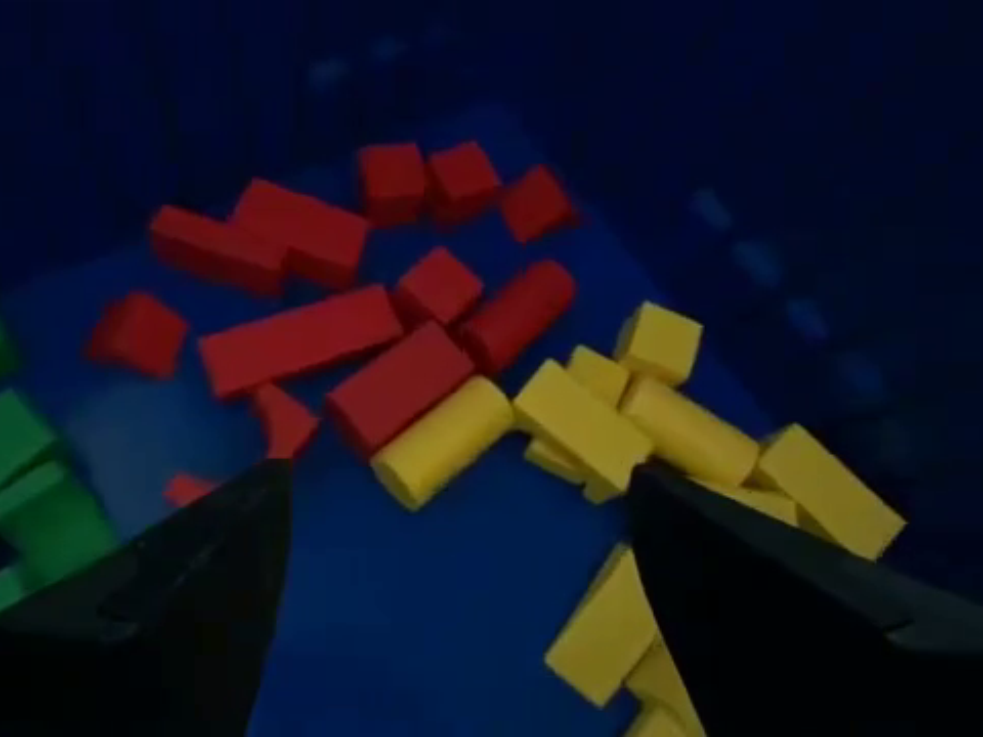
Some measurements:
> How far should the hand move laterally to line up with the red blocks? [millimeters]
left 32 mm
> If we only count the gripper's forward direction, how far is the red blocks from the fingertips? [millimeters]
190 mm
